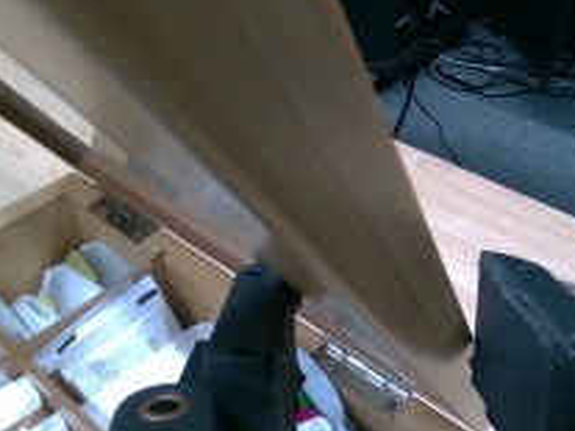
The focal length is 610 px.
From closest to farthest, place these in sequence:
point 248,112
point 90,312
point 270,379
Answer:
1. point 248,112
2. point 270,379
3. point 90,312

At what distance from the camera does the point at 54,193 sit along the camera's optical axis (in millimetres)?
298

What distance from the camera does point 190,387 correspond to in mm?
72

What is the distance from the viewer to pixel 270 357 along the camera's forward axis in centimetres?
7.4

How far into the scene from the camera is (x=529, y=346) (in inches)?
3.05

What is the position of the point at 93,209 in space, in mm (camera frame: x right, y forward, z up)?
(-90, 292, 2)

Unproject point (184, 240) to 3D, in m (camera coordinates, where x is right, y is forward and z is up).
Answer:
(-0.044, 0.267, -0.011)

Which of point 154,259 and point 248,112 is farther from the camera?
point 154,259

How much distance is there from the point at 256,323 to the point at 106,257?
0.229m

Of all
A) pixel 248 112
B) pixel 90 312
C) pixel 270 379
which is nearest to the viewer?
pixel 248 112

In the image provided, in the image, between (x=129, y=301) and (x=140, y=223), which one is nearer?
(x=129, y=301)

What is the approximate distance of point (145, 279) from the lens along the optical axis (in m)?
0.258

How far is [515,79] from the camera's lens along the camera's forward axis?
1863 mm

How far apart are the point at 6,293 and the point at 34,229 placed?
0.107ft

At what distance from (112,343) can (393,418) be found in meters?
0.116

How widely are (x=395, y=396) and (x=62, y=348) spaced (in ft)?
0.417

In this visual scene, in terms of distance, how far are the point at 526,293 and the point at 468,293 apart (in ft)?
0.880

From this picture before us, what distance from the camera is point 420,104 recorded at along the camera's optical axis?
177.3 cm

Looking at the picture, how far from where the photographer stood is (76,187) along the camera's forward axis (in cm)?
30.0

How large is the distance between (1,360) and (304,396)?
110 mm

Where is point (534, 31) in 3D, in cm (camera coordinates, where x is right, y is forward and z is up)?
(68.0, 164.3, 50.4)

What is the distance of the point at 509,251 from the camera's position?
1.208ft

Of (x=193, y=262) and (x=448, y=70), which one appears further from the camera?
(x=448, y=70)
